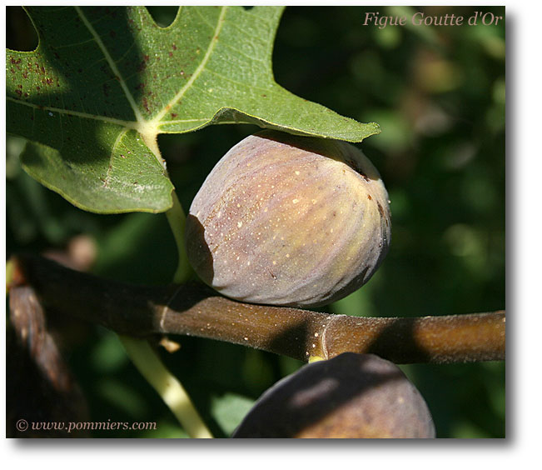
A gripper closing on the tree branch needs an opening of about 1.1 cm.
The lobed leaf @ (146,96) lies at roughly 27.6 cm from the camera.
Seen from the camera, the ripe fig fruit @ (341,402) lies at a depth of 21.7 cm.
